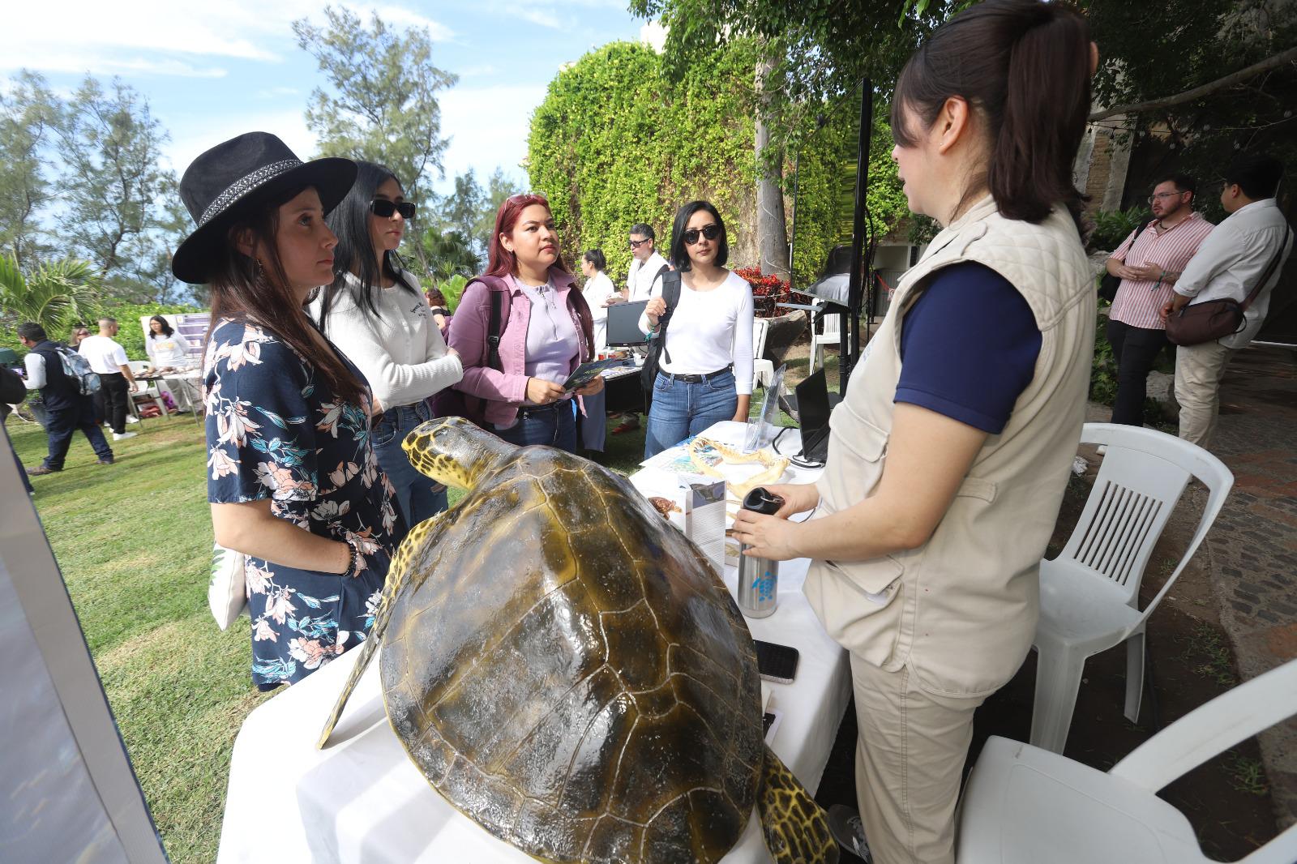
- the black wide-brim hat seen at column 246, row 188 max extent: 351 millimeters
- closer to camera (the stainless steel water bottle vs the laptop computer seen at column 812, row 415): the stainless steel water bottle
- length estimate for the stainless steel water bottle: 239 millimeters
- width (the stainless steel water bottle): 74 millimeters
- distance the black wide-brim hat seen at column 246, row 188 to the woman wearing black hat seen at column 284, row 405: 365 millimeters
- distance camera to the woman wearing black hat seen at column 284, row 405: 1126 millimeters
